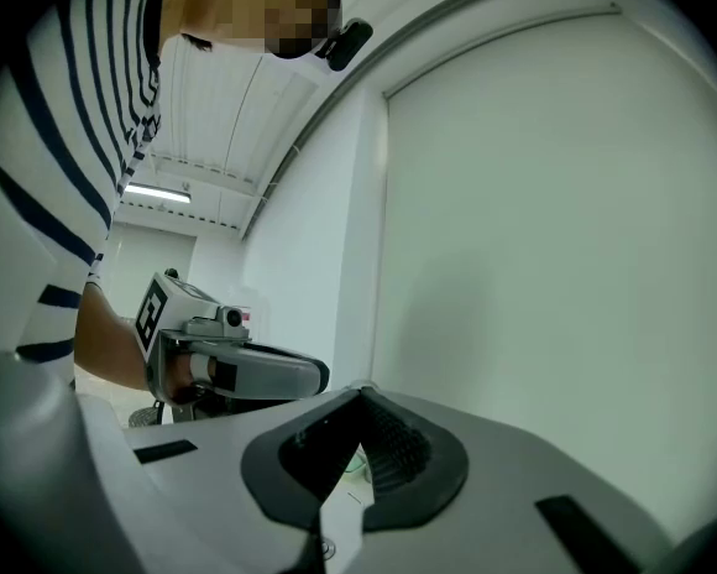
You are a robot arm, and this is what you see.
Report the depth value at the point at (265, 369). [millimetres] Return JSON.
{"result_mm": 118}
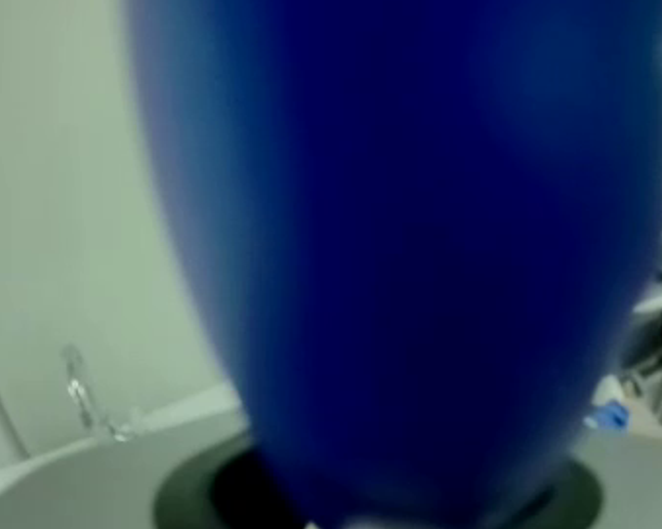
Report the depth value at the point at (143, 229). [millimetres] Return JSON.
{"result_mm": 611}
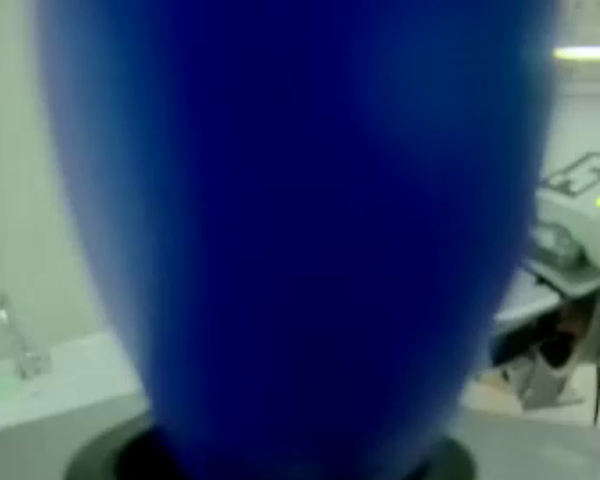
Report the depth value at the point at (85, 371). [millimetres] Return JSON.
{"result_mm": 559}
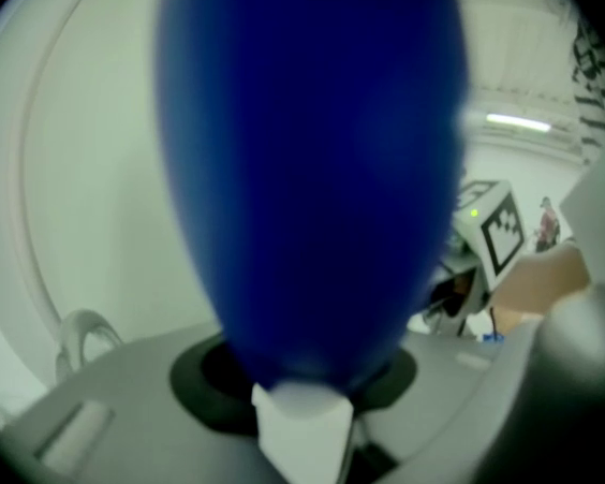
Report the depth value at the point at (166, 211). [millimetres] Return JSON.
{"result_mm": 278}
